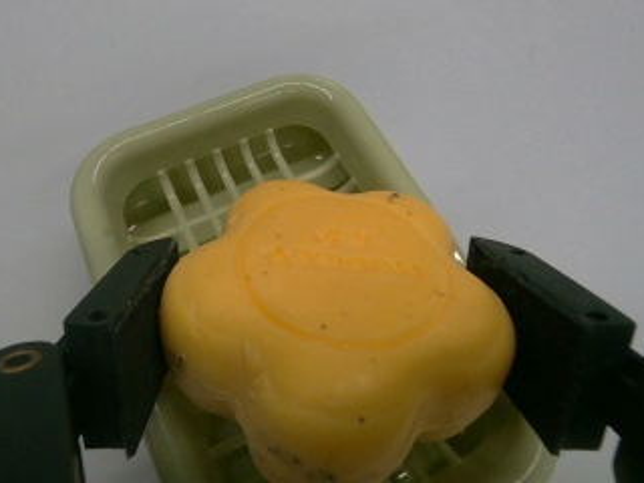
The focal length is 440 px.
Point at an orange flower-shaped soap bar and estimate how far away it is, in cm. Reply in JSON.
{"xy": [339, 341], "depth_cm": 6.4}
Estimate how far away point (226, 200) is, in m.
0.134
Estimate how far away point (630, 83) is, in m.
0.172
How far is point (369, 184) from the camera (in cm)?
12.4
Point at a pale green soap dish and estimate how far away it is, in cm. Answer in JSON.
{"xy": [162, 178], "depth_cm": 12.9}
